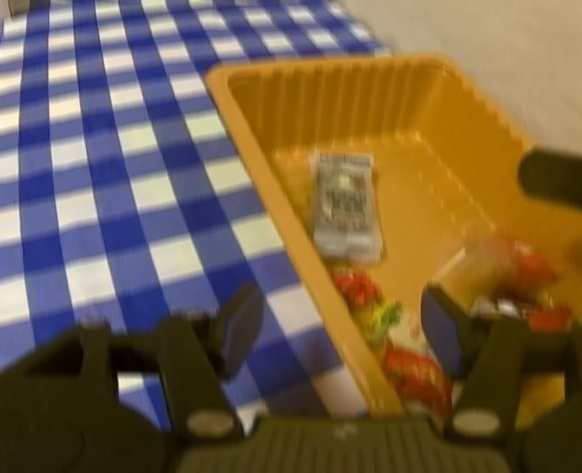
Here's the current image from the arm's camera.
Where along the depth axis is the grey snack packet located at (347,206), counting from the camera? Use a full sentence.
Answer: The depth of the grey snack packet located at (347,206) is 287 millimeters.
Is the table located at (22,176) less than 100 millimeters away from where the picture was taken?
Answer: No
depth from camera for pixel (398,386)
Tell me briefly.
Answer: Pixel (398,386) sits 200 millimeters from the camera.
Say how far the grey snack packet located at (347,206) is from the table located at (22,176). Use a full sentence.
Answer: The Euclidean distance from the grey snack packet located at (347,206) to the table located at (22,176) measures 233 millimeters.
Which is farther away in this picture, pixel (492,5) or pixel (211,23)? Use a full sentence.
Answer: Comparing pixel (492,5) with pixel (211,23), the object at greater depth is pixel (211,23).
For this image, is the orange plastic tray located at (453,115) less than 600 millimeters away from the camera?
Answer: Yes
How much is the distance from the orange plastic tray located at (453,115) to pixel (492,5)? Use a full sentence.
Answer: distance from the orange plastic tray located at (453,115) to pixel (492,5) is roughly 116 millimeters
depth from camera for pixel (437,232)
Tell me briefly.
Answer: The image puts pixel (437,232) at a depth of 319 millimeters.
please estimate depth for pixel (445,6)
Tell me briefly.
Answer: Measured from the camera, pixel (445,6) is 387 millimeters away.
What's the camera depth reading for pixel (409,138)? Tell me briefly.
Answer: From the lens, pixel (409,138) is about 378 millimeters away.
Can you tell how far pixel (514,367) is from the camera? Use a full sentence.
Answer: Relative to the camera, pixel (514,367) sits at a depth of 74 millimeters.
